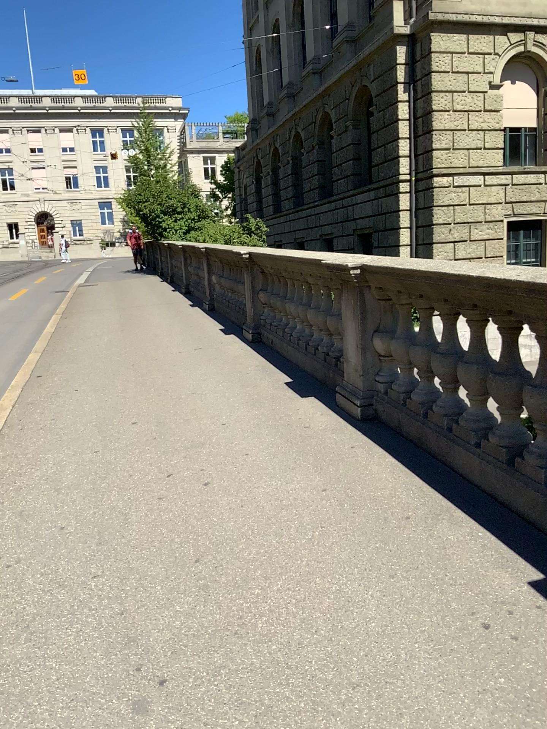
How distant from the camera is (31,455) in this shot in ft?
13.1

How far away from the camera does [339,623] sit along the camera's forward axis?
2086mm

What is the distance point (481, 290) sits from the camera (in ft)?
8.68

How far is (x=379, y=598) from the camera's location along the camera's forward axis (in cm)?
220

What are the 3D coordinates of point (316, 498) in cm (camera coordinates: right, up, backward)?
(21, -68, -304)

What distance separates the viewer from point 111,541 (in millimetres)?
2783

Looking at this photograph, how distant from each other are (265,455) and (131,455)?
0.86 meters

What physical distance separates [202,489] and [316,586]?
1.10m

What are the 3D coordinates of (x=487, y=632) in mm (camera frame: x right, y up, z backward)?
(692, -879, -1978)

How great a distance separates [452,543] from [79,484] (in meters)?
2.08

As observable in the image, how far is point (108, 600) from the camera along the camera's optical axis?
2.33m

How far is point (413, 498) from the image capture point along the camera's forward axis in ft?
9.59

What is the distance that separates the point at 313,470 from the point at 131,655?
1578 mm

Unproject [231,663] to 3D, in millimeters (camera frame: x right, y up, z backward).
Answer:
(-140, -961, -1938)

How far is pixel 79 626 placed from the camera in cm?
219

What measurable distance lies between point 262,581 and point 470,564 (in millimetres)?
811

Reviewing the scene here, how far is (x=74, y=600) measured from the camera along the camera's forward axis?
2.35 meters
